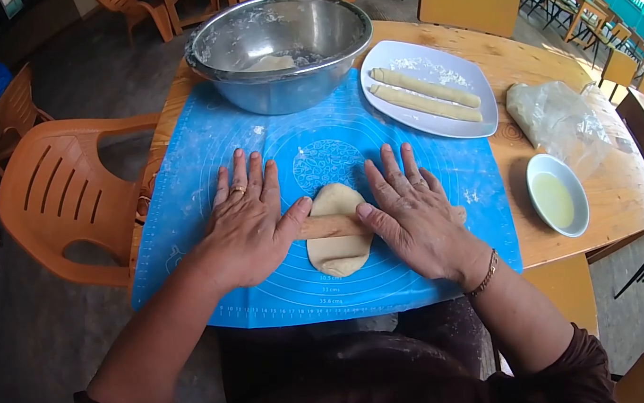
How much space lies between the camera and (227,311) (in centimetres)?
29.0

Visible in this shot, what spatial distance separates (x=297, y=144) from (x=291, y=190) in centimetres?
7.3

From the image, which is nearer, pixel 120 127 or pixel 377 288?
pixel 377 288

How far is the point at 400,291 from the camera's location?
0.300 meters

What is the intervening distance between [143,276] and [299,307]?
200 mm

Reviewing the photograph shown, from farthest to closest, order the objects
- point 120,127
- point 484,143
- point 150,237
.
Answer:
point 120,127
point 484,143
point 150,237

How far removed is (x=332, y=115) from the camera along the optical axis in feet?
1.365

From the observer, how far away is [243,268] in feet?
0.804

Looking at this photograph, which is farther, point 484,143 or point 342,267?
point 484,143

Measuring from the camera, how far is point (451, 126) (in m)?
0.397

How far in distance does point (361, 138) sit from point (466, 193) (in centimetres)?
16.2

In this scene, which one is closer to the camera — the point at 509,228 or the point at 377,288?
the point at 377,288

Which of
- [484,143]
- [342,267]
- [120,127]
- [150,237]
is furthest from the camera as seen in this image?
[120,127]

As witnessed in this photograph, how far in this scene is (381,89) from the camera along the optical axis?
16.03 inches

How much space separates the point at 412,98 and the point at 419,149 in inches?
3.38

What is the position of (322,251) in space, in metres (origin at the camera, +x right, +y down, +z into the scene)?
(0.001, 0.055, 0.318)

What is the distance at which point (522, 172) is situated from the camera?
36.7cm

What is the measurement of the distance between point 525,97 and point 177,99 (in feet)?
1.968

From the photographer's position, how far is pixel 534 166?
1.088ft

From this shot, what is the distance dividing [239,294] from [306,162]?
18.4cm

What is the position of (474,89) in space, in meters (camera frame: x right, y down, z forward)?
(0.269, -0.205, 0.441)

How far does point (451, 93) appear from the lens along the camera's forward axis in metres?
0.416

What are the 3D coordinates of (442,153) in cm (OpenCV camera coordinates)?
(16.9, -6.9, 38.4)
